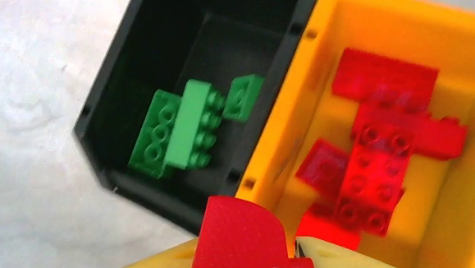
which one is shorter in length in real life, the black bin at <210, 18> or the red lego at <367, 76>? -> red lego
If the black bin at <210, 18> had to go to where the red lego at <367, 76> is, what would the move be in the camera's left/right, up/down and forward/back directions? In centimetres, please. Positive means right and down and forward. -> 11.4, 6.2, -6.5
